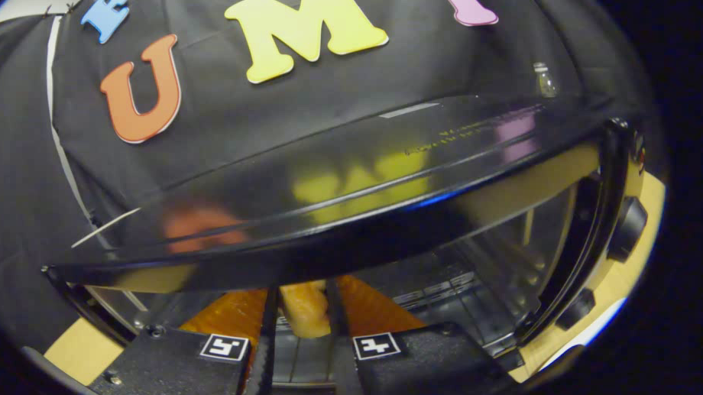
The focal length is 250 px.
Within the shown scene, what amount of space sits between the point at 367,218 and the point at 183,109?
0.620 meters

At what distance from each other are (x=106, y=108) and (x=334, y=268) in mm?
854

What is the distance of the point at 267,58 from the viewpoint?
1.497 ft

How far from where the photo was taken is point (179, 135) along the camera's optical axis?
1.566 ft

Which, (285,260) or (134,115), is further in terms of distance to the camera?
(134,115)

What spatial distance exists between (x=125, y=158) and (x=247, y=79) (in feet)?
1.473

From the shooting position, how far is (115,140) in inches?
17.48

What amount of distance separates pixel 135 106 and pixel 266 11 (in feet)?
1.541

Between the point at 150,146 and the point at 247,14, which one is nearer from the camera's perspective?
the point at 247,14

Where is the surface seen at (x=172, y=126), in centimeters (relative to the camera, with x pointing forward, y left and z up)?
(46.7, 44.1, 19.8)

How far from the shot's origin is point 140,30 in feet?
1.154

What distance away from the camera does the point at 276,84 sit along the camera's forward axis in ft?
1.563

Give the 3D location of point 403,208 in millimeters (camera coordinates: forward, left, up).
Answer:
(67, -14, -4)

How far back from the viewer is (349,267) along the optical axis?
7.6cm

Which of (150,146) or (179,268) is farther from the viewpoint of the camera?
(150,146)

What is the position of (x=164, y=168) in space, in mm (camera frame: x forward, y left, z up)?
(495, 477, 77)

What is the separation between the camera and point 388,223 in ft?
0.224

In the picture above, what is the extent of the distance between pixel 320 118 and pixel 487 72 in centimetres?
47.0

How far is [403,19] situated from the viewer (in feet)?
1.474

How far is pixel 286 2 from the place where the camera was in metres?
0.418

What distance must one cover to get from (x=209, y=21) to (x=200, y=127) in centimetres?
34.6
